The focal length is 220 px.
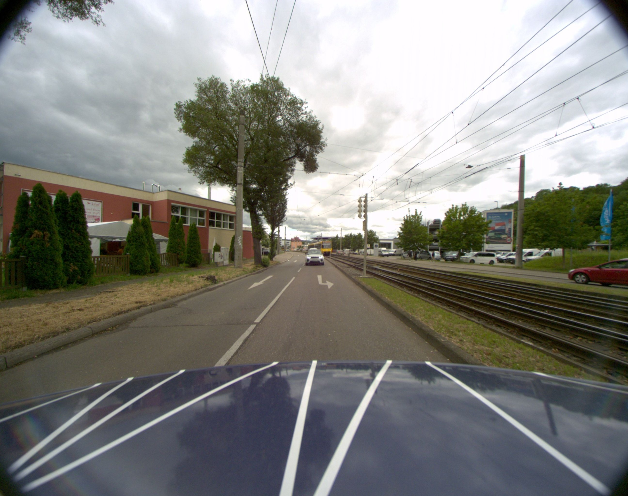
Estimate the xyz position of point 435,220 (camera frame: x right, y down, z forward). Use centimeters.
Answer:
(2995, -747, 5484)

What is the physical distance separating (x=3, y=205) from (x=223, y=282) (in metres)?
17.2

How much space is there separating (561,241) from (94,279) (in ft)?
106

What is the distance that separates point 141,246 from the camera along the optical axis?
1126 centimetres

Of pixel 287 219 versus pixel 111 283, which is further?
pixel 287 219

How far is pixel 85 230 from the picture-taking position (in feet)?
28.1

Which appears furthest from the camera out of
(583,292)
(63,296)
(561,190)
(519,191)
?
(519,191)

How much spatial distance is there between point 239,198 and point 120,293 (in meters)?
9.30

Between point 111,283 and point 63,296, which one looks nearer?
point 63,296

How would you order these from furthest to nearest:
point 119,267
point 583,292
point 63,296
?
point 119,267 → point 583,292 → point 63,296

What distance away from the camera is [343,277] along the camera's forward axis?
518 inches

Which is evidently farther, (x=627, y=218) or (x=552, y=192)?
(x=627, y=218)

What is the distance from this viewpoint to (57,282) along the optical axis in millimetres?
7560

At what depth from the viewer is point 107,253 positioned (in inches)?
704

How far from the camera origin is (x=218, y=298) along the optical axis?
26.2ft

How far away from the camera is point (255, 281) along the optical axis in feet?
40.4

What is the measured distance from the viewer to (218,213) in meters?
26.0

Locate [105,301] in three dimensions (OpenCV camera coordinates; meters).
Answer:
(-6.00, 1.46, 6.30)

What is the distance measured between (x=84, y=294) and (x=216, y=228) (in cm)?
1889

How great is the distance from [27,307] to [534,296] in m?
16.1

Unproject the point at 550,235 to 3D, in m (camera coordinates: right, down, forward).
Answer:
(20.74, -1.36, 19.44)

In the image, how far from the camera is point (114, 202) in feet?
64.2

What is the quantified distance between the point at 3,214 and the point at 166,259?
11354 millimetres
